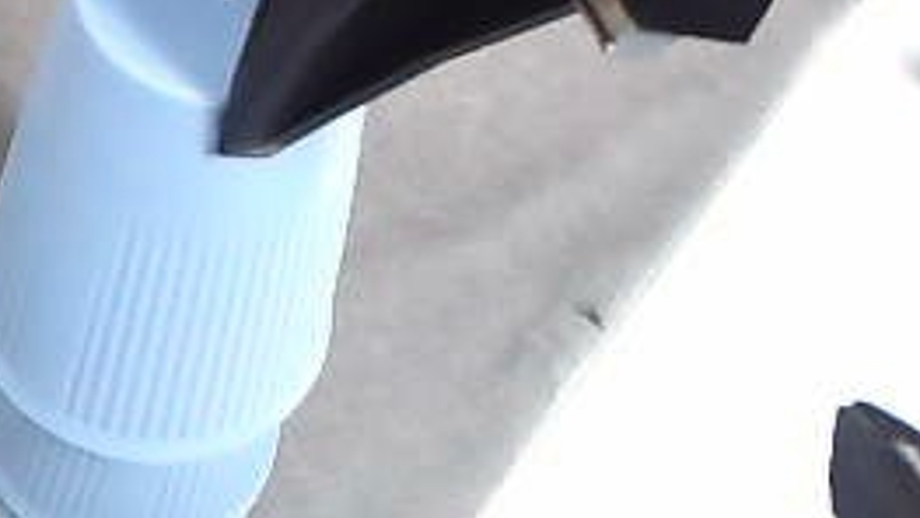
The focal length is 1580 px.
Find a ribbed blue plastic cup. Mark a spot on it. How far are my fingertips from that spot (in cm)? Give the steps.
Where the fingertips would meet: pixel (262, 456), depth ≈ 12.3 cm
Ribbed blue plastic cup: pixel (148, 285), depth ≈ 31.7 cm
Ahead = object depth − fingertip depth = 31.7 − 12.3 = 19.4 cm
Right of the fingertips ≈ -2.1 cm
Down from the fingertips ≈ 1.2 cm
Straight-line distance = √(ahead² + right² + down²) = √(19.4² + (-2.1)² + 1.2²) = 19.6 cm
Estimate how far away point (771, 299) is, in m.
0.53
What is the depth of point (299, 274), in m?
0.33
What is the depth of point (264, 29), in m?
0.27
